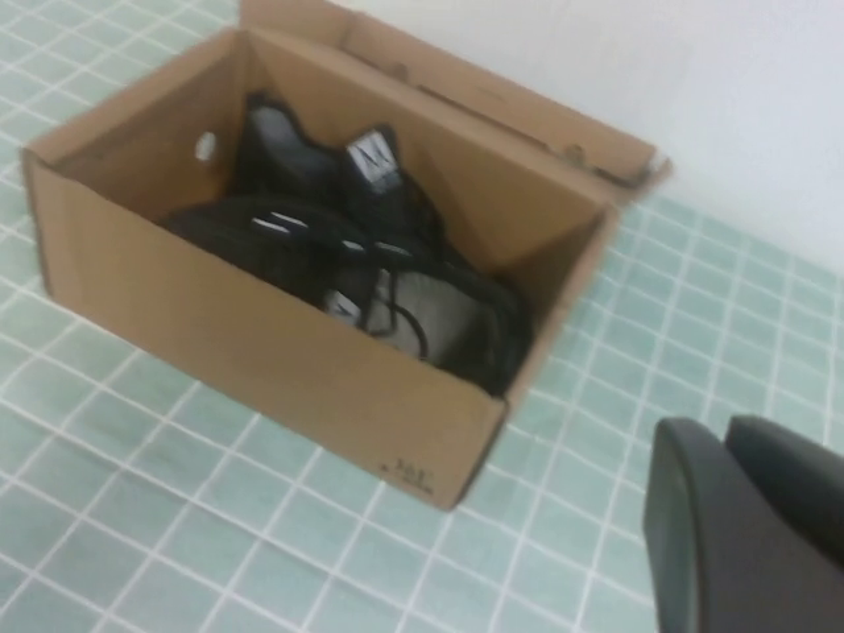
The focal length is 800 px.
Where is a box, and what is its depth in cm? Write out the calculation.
Position in the image: (529, 178)
Opposite edges: (116, 95), (555, 333)
Apparent span = sqrt((555 - 116)**2 + (333 - 95)**2) = 499 px
Actual span ~ 33.2 cm
Depth = focal length * actual span / apparent span = 800 * 33.2 / 499 = 53.2 cm
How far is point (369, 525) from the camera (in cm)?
50.3
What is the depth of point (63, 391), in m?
0.52
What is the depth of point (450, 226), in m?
0.63
